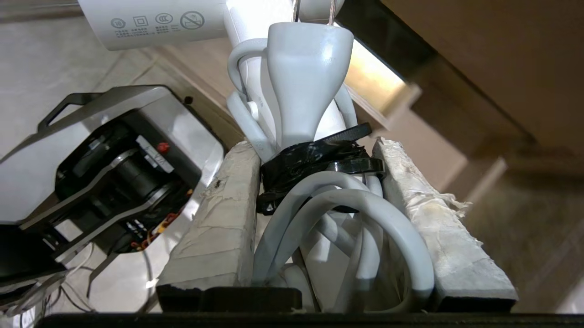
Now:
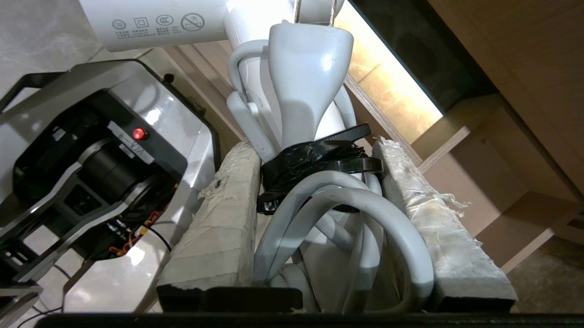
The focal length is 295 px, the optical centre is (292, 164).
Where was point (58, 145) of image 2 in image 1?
[93, 153]
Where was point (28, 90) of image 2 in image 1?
[72, 107]
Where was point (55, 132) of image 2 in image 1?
[91, 143]
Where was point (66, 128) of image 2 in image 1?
[101, 139]
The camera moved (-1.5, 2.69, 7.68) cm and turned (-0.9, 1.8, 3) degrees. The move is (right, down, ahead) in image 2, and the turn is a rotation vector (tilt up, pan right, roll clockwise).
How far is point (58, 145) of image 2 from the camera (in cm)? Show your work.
In image 1: (93, 153)
Lens distortion: small
Corrected for the turn = (93, 153) rotated by (0.9, -1.8, -3) degrees = (79, 159)
Parallax in x = 79 - 58 = 21 px
Pixels from centre = 79 - 292 = -213 px
Depth = (focal length * move right - pixels from centre * move ahead) / parallax = (295 * (-1.5) - (-213) * 7.68) / 21 = (-442.5 - (-1635.84)) / 21 = 1193.34 / 21 = 56.8 cm
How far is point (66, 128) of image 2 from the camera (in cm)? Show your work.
In image 1: (101, 139)
Lens distortion: small
Corrected for the turn = (101, 139) rotated by (0.9, -1.8, -3) degrees = (86, 144)
Parallax in x = 86 - 66 = 20 px
Pixels from centre = 86 - 292 = -206 px
Depth = (focal length * move right - pixels from centre * move ahead) / parallax = (295 * (-1.5) - (-206) * 7.68) / 20 = (-442.5 - (-1582.08)) / 20 = 1139.58 / 20 = 57.0 cm
